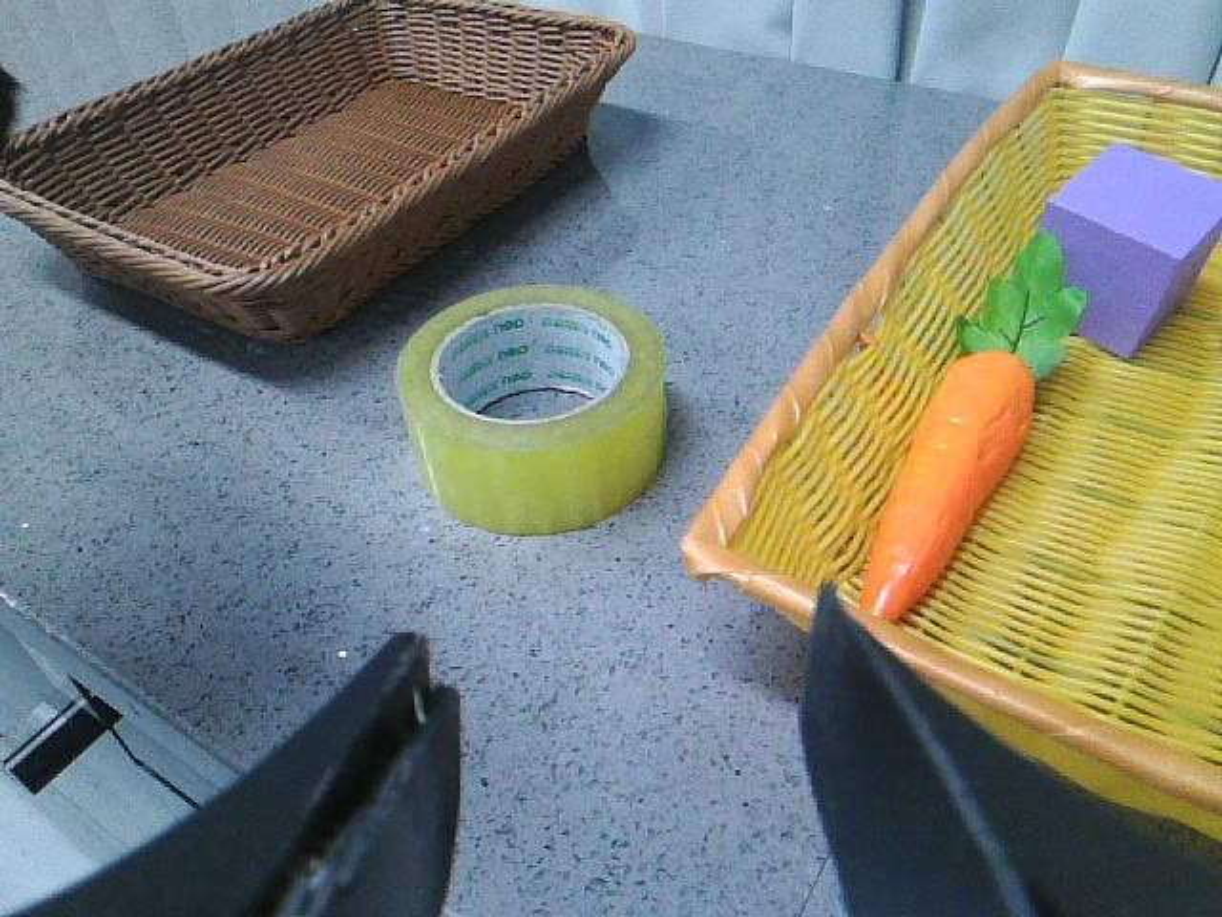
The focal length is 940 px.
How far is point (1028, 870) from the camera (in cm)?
6.4
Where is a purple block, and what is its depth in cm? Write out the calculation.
Location: (1135, 220)
Endpoints: (1083, 314), (1166, 159)
Span in pixels = √((1166 - 1083)² + (314 - 159)²) = 176 px
Real span ≈ 7.7 cm
Distance from the camera = focal length · real span / span in pixels = 940 · 7.7 / 176 = 41.1 cm
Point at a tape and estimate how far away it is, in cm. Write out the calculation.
Location: (562, 469)
Endpoints: (404, 414), (664, 404)
Span in pixels = √((664 - 404)² + (414 - 404)²) = 260 px
Real span ≈ 10.3 cm
Distance from the camera = focal length · real span / span in pixels = 940 · 10.3 / 260 = 37.2 cm
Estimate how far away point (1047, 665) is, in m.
0.320
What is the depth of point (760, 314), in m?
0.488
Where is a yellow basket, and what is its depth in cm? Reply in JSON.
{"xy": [1072, 625], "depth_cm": 32.9}
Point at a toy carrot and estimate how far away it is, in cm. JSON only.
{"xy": [969, 434], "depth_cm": 35.4}
